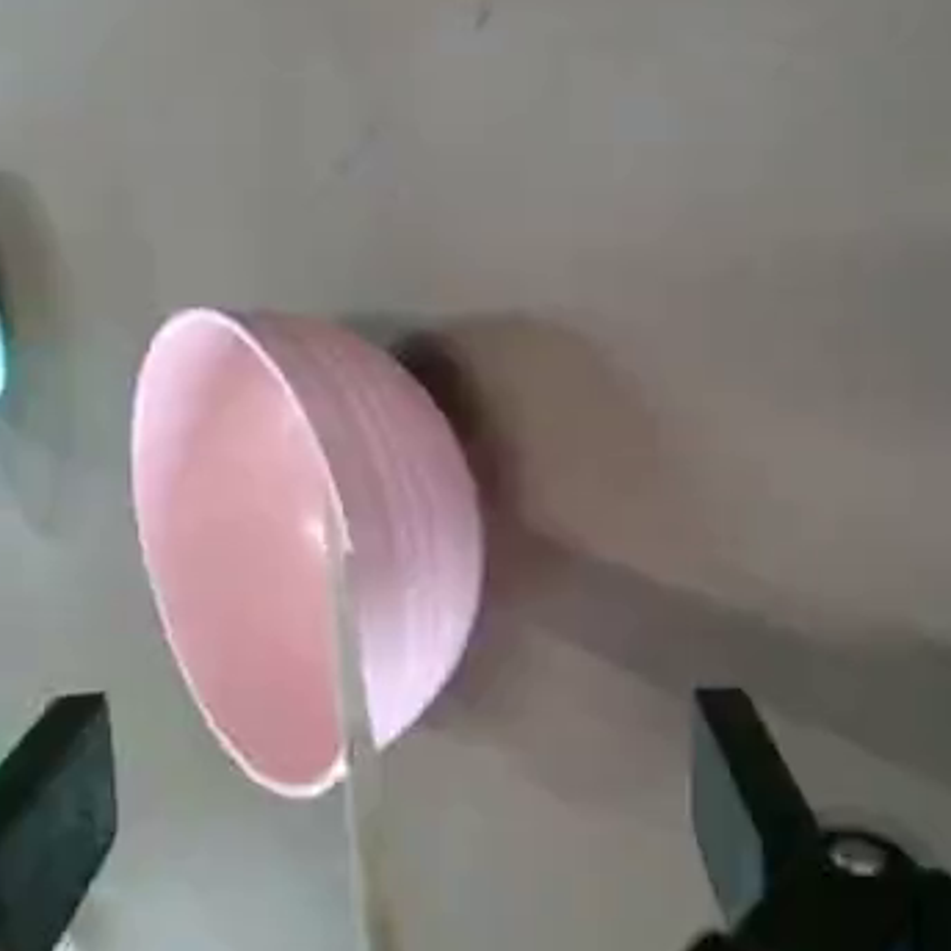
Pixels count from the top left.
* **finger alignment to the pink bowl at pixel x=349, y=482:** left: 0.6 inches / up: 0.6 inches
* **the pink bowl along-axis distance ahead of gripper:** 2.5 inches
